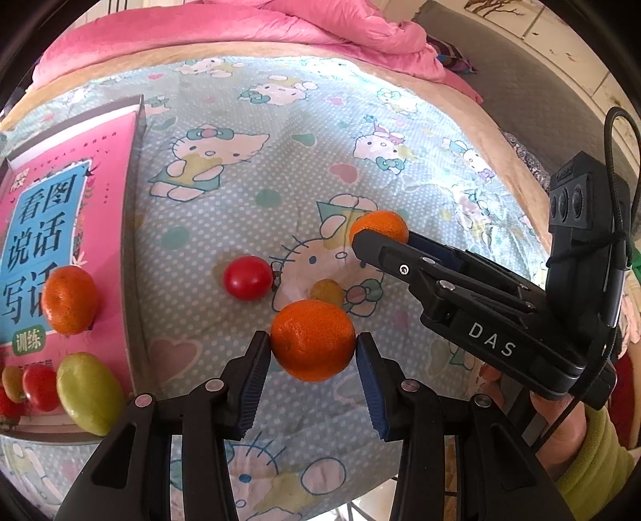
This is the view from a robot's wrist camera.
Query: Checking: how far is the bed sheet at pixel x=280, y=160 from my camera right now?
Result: roughly 8.5 in
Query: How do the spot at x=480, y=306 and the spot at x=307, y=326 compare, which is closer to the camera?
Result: the spot at x=480, y=306
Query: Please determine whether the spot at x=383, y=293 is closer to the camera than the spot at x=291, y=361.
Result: no
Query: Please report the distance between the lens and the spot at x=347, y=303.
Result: roughly 7.1 in
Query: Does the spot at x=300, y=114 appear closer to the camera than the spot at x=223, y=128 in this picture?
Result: no
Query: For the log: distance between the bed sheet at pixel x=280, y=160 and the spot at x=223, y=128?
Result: roughly 3.1 in
